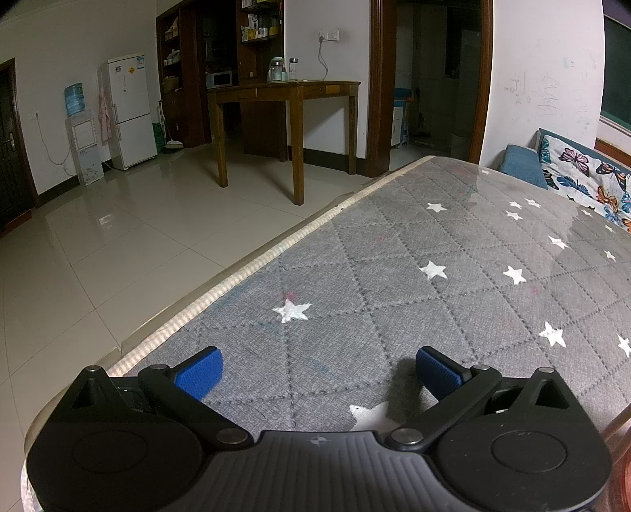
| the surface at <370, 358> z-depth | 158 millimetres |
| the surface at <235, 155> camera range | 2981 millimetres |
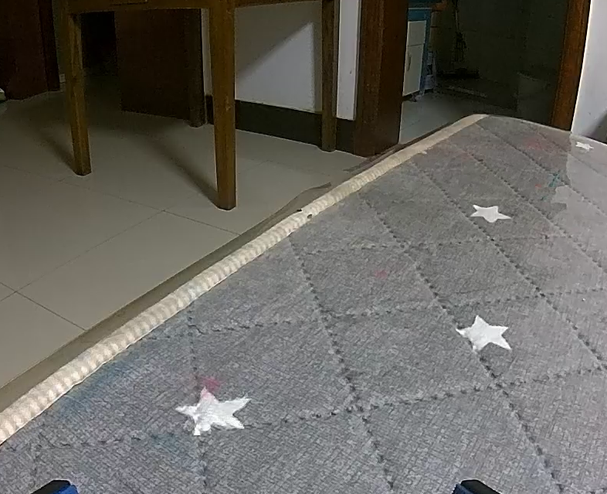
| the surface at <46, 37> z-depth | 3451 millimetres |
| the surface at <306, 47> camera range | 2380 millimetres |
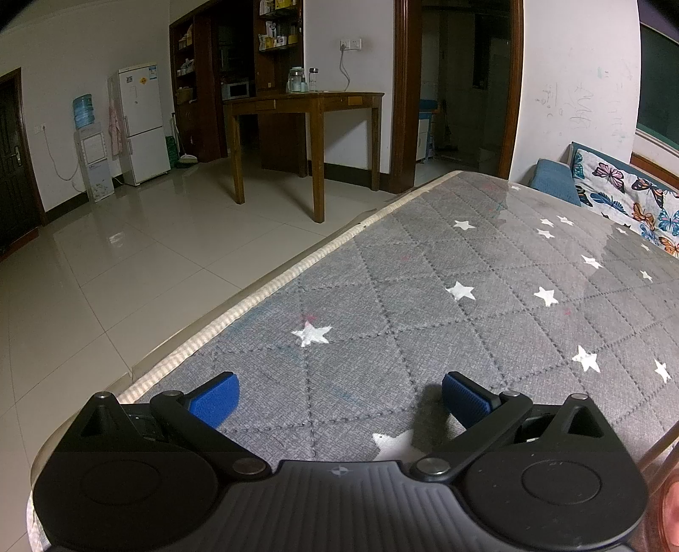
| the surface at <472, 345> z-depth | 182 millimetres |
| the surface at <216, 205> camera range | 2161 millimetres |
